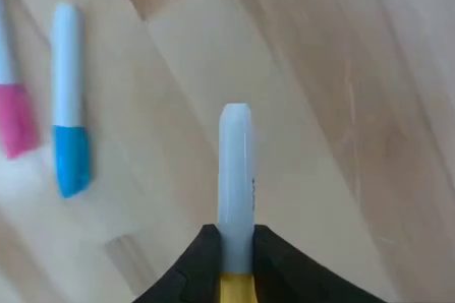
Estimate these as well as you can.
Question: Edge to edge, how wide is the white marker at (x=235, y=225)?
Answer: 1.0 centimeters

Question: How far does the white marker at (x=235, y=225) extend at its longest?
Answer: 5.0 centimeters

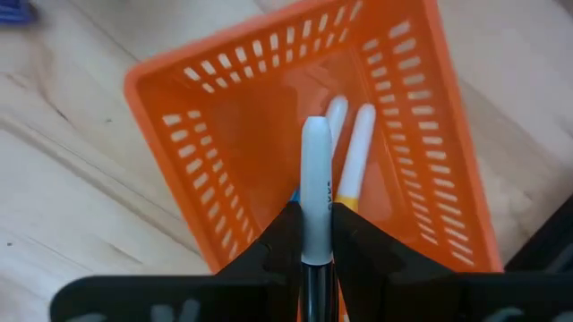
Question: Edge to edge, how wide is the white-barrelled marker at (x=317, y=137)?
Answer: 1.1 centimeters

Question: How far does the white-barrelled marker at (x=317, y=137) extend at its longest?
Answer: 5.0 centimeters

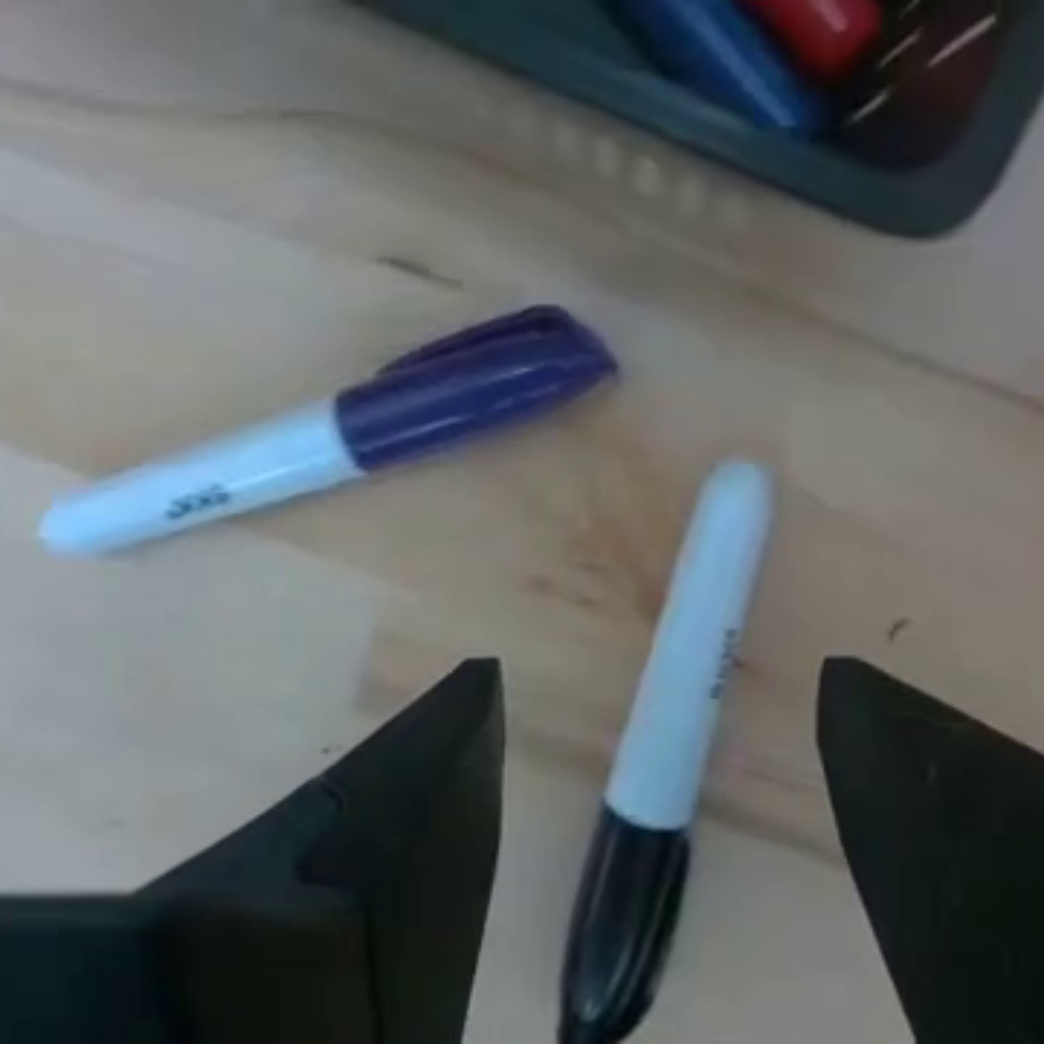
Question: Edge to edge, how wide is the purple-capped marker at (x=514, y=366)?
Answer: 1.2 centimeters

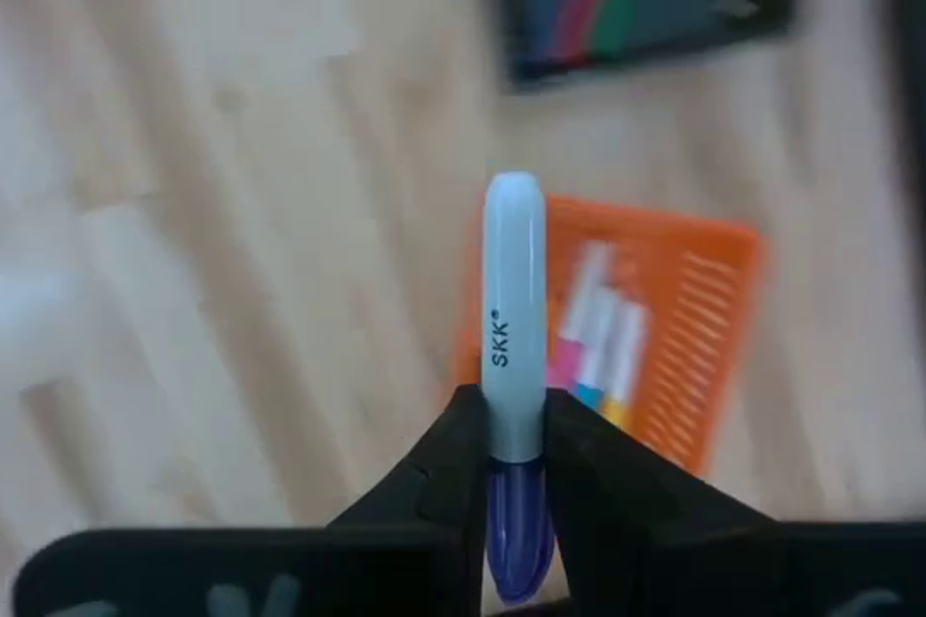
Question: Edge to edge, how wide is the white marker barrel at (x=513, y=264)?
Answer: 1.1 centimeters

